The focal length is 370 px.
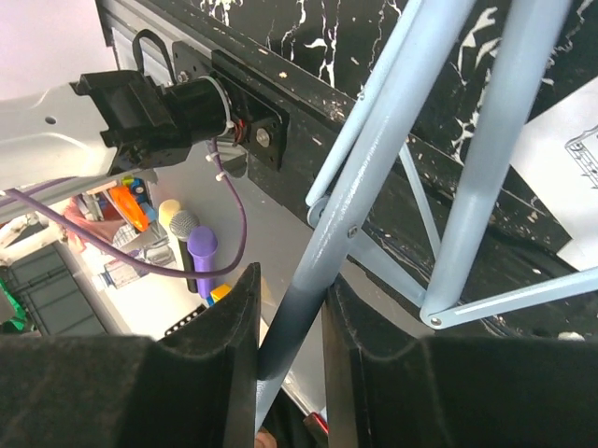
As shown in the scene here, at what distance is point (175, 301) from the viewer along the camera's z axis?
2222mm

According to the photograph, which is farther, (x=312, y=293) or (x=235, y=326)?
(x=312, y=293)

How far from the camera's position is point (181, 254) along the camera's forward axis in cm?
67.8

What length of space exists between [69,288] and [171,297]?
678 millimetres

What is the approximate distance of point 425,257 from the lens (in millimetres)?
295

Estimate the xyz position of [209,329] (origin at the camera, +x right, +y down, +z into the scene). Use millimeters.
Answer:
(-20, 23, 82)

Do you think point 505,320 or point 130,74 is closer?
point 505,320

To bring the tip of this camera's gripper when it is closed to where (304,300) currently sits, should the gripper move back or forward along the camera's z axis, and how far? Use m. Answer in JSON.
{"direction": "back", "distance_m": 0.031}

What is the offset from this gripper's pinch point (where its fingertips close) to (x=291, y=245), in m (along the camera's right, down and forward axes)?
(-0.007, 0.002, 0.292)

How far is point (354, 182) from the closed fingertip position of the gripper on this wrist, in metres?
0.06

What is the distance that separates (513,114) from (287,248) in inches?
12.79

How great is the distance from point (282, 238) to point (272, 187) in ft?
0.23

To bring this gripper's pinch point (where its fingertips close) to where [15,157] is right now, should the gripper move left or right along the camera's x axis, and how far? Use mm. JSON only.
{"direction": "left", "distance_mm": 201}

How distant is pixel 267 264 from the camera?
0.52 m

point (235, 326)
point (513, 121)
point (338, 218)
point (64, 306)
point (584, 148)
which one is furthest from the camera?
point (64, 306)

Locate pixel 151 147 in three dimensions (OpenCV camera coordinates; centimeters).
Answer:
(-13.2, -7.1, 32.6)

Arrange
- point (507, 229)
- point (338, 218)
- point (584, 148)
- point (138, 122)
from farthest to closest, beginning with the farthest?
point (138, 122) > point (507, 229) > point (584, 148) > point (338, 218)

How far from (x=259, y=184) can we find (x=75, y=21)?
38.6 cm

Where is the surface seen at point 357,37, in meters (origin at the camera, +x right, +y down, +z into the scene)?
(0.040, -0.130, 0.249)

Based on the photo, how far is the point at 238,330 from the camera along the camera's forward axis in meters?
0.08

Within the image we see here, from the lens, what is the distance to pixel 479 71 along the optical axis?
20.2 centimetres

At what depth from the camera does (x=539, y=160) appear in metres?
0.20

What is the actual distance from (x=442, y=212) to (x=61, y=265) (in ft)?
9.07

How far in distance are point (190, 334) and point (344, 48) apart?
244 mm

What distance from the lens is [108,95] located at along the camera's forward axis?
31.4 centimetres

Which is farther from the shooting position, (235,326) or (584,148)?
(584,148)

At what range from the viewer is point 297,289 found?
0.388 feet
